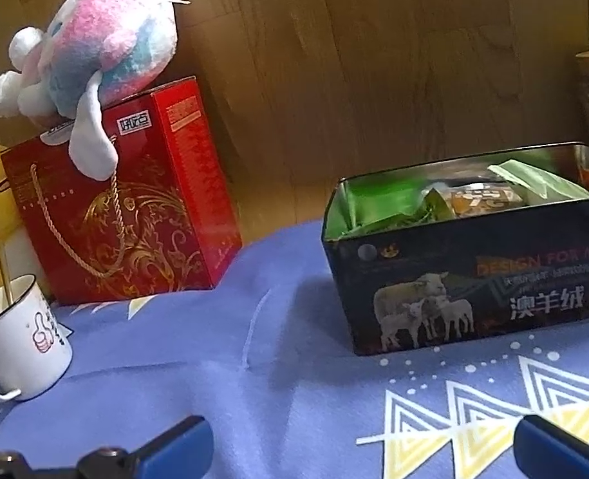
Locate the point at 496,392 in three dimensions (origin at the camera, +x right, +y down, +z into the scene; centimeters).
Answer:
(10.7, 8.0, 22.8)

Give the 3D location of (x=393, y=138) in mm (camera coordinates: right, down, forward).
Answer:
(100, -106, 482)

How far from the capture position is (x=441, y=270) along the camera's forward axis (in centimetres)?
25.5

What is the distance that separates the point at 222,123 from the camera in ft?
1.653

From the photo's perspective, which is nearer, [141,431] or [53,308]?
[141,431]

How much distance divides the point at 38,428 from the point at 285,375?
0.685 ft

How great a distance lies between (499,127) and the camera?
0.456m

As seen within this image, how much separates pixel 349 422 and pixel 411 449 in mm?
40

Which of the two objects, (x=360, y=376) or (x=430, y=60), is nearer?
(x=360, y=376)

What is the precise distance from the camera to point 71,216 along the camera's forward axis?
0.438 metres

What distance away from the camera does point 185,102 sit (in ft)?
1.418

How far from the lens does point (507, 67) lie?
42.3 centimetres

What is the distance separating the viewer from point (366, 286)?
268 mm

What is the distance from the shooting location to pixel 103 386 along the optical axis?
0.339m

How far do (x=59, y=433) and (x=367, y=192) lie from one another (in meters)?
0.298

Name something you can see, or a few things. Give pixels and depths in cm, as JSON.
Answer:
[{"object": "dark open tin box", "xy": [493, 285], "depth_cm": 25.4}, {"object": "red gift box", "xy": [126, 201], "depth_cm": 42.3}, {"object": "white mug", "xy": [20, 346], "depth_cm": 34.4}, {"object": "pink plush toy", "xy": [100, 40], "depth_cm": 34.6}]

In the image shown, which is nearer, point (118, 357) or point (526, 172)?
point (526, 172)

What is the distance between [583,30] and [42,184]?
1.822 ft
